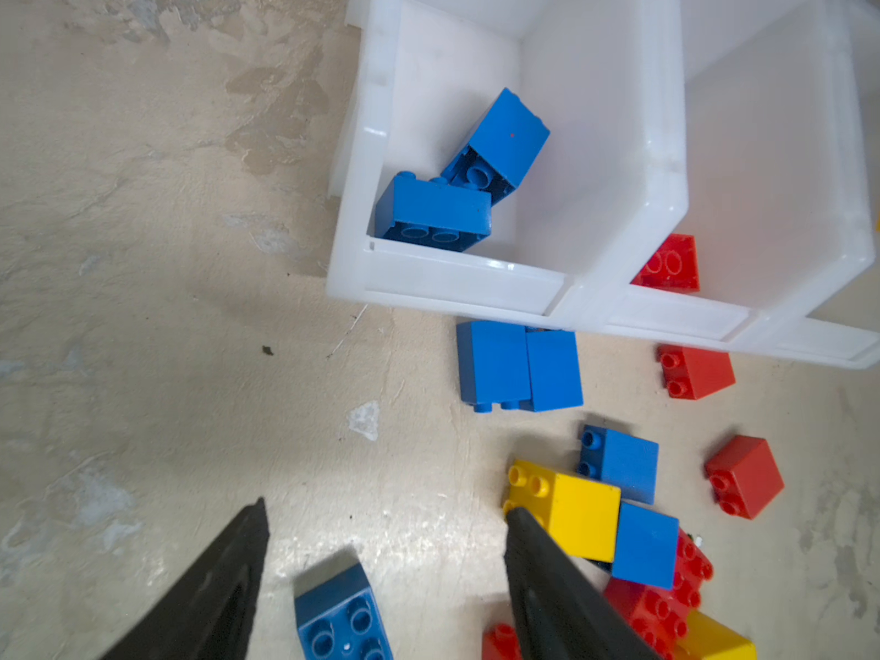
Given the blue lego at (337,615), is the blue brick at (620,459) left or right of it in the image?
right

Considering the location of the blue brick at (620,459), what displacement along the camera's left/right, up/down and forward/back would the yellow lego at (572,505) need to reach it?
41 millimetres to the right, 9 millimetres up, 30 millimetres forward

Tell me: is the red lego at (744,477) closer to or farther from the camera than the blue lego at (337,615)?
farther

Should the yellow lego at (572,505) go down or up in the frame in order to reach the blue lego at (337,615)?
down

Toward which side of the frame must the red lego at (744,477) be moved to get to the blue lego at (337,615)? Say left or right.
left

Is the red lego at (744,477) too big across to fit between gripper fingers set to 95 millimetres?
no

Picture-wise, does getting the blue lego at (337,615) to the red lego at (744,477) require moving it down or up?
up

